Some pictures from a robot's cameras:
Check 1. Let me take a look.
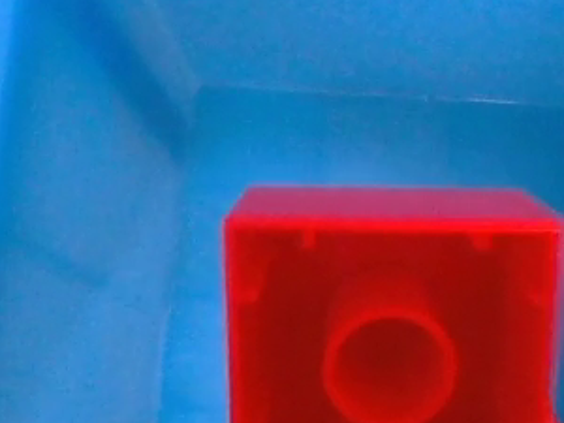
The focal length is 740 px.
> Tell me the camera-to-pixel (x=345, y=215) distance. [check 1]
71 millimeters
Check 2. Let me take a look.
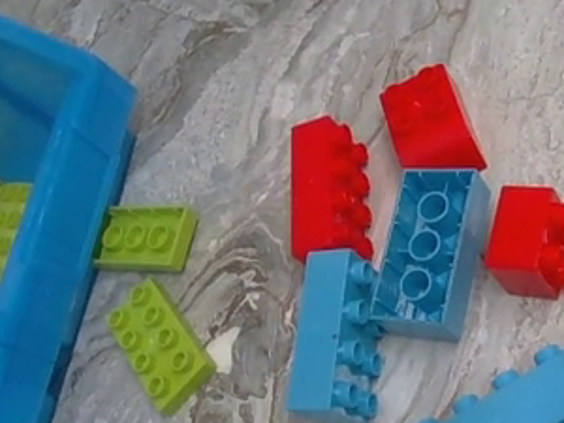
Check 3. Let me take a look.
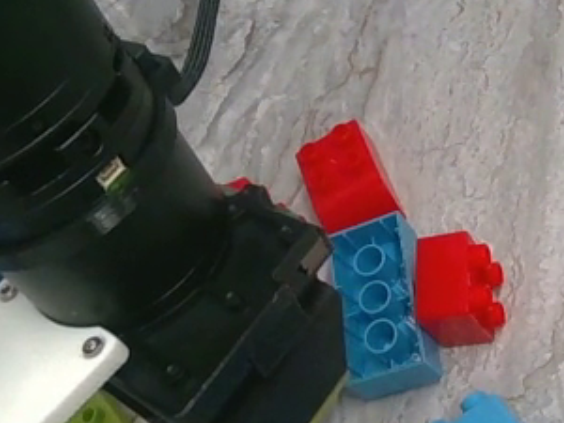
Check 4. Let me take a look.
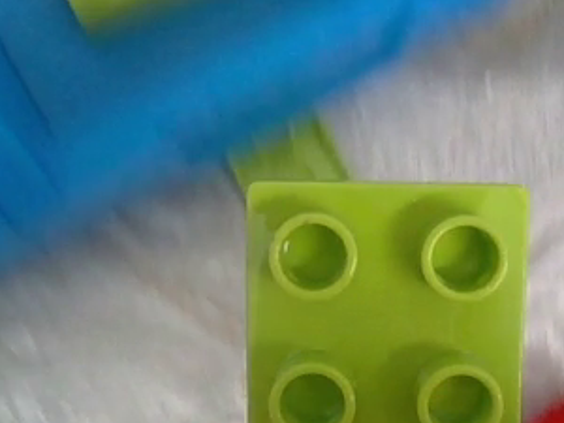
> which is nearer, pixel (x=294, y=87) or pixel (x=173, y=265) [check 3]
pixel (x=173, y=265)
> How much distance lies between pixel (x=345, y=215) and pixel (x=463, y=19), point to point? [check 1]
133 millimeters
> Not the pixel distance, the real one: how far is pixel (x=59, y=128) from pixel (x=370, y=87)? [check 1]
109 millimeters
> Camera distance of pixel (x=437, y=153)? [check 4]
244 millimeters
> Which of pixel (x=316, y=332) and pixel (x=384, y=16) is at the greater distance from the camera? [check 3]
pixel (x=384, y=16)
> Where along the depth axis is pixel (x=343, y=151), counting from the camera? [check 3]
317 millimeters
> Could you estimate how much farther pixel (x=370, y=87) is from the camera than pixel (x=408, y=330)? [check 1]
159 millimeters
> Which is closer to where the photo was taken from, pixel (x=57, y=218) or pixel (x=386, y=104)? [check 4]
pixel (x=57, y=218)
